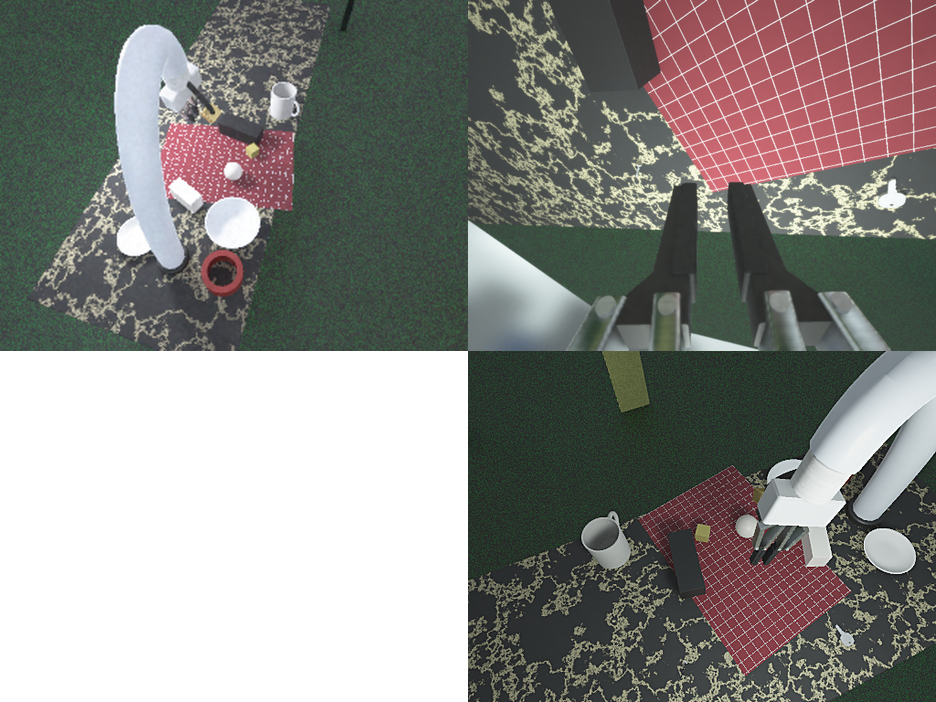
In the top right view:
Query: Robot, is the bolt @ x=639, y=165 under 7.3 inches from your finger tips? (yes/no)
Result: No
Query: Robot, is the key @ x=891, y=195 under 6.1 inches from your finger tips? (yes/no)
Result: No
